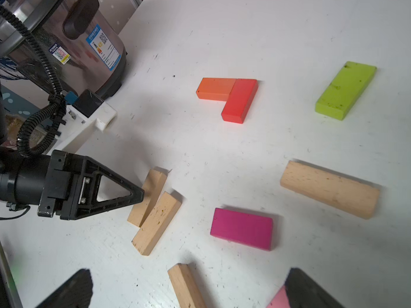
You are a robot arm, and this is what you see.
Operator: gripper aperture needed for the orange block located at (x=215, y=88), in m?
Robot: 0.033 m.
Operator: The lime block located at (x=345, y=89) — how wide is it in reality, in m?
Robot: 0.032 m.
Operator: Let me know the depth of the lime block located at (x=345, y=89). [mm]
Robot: 215 mm.
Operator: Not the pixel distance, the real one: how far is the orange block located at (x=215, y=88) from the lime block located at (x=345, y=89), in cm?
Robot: 15.8 cm.
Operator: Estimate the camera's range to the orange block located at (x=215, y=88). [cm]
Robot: 30.1 cm.
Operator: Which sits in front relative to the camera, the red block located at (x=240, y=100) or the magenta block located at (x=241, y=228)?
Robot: The magenta block.
